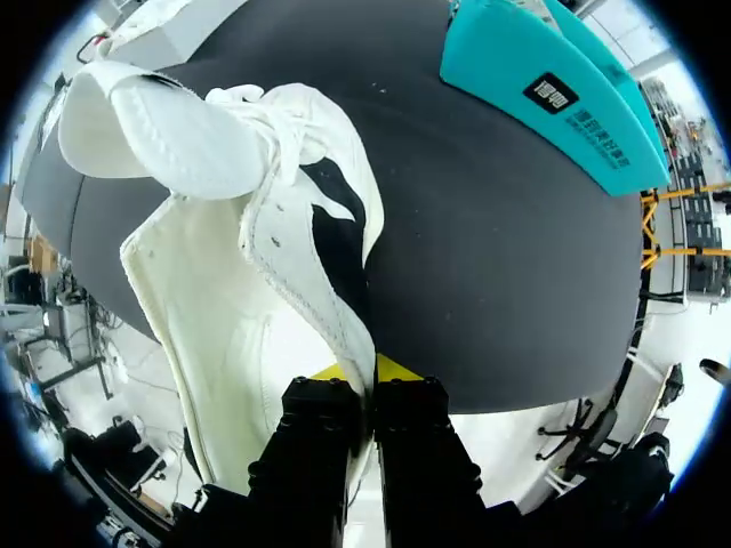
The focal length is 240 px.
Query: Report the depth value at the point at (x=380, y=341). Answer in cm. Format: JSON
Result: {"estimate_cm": 23.1}
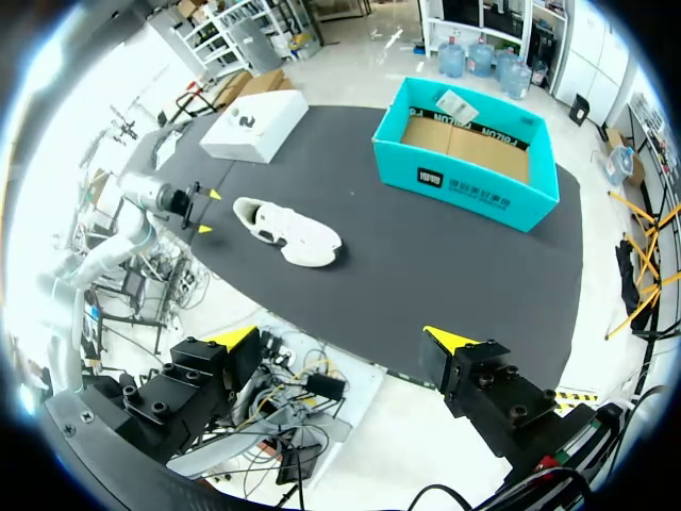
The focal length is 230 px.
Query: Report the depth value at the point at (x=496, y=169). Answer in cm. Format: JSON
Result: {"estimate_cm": 47.4}
